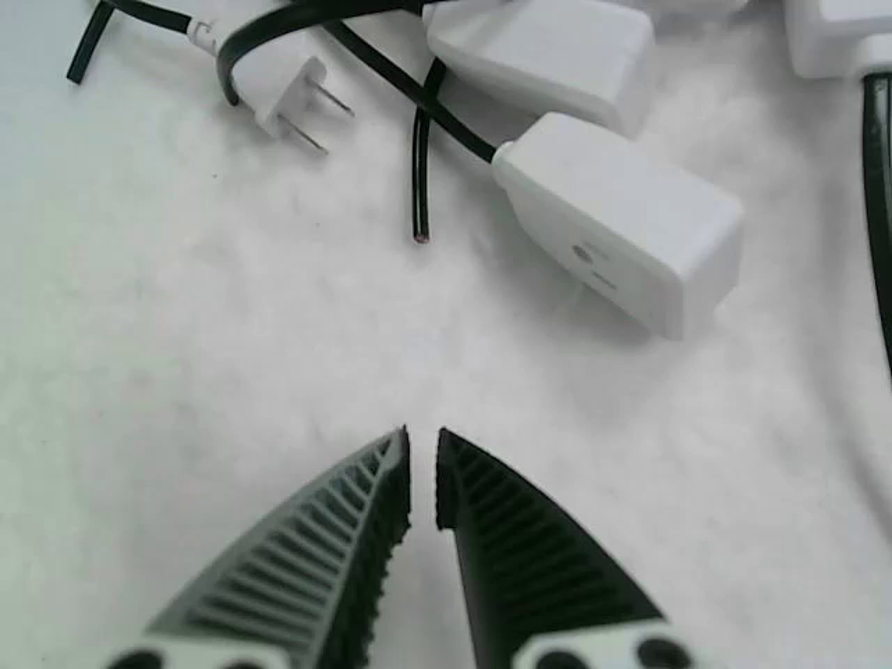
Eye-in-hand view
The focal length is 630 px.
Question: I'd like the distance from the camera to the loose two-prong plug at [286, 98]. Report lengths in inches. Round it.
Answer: 6 inches

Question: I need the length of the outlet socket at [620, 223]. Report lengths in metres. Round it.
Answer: 0.05 metres

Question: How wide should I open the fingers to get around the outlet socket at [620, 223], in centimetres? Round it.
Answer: 3 centimetres

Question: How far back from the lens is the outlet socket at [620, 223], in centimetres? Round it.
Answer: 12 centimetres

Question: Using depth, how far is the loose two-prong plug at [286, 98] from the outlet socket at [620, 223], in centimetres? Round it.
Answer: 10 centimetres

